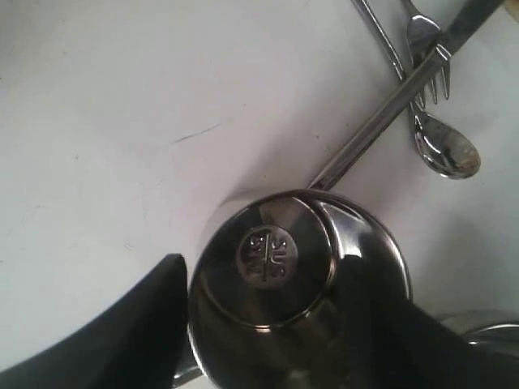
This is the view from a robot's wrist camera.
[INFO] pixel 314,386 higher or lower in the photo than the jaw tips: Lower
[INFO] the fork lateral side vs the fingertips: Right
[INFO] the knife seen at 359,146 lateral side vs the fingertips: Right
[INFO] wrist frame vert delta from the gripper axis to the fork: 7 centimeters up
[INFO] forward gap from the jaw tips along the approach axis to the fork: 15 centimeters
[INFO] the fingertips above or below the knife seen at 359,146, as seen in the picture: Below
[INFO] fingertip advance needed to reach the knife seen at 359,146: 12 centimeters
